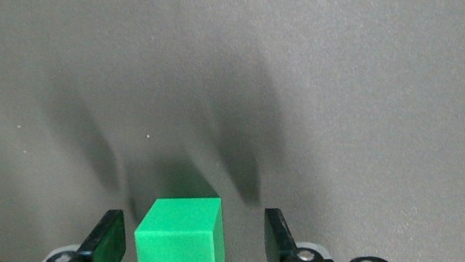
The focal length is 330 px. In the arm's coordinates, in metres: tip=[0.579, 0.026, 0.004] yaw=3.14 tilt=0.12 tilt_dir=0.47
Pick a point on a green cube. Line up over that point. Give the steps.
Green cube: at (180, 236)
Where the gripper would land: (194, 237)
Error right in the image: about 0.001 m
Error up in the image: about 0.018 m
Image right, in the arm's axes = (cos(yaw), sin(yaw)) = (cos(3.14), sin(3.14)) = (-1.000, 0.002)
Image up, in the arm's axes = (-sin(yaw), cos(yaw)) = (-0.002, -1.000)
Move = error right * image right + error up * image up = 0.001 * (-1.000, 0.002) + 0.018 * (-0.002, -1.000) = (-0.001, -0.018) m
New position = tip + move = (0.579, 0.026) + (-0.001, -0.018) = (0.578, 0.008) m
Length of the move = sqrt((-0.001)^2 + (-0.018)^2) = 0.018 m
Already lined up (within 0.02 m)? 0.018 < 0.02, so yes
